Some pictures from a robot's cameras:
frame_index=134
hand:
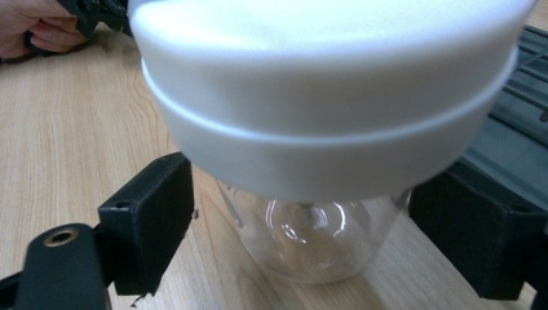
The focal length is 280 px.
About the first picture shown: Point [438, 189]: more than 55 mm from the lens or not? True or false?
True.
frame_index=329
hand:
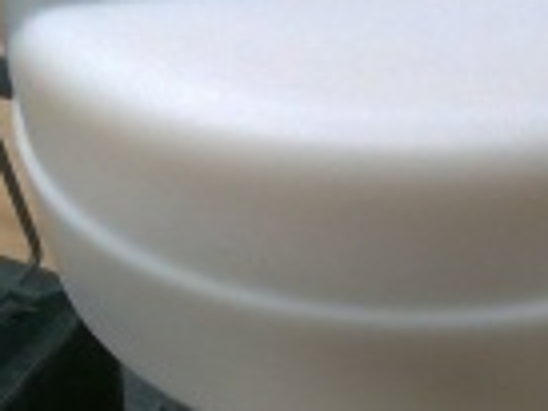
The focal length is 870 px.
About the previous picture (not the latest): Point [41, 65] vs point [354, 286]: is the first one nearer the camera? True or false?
False.
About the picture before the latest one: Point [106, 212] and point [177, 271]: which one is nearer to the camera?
The closer one is point [106, 212].
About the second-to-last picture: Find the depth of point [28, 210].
Somewhere near 166 mm.
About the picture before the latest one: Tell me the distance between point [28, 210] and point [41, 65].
That's roughly 191 mm.
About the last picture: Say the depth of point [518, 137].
About 56 mm from the camera.
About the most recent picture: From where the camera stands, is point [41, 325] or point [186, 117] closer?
Going with point [186, 117].
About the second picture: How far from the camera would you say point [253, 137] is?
Depth: 59 mm.
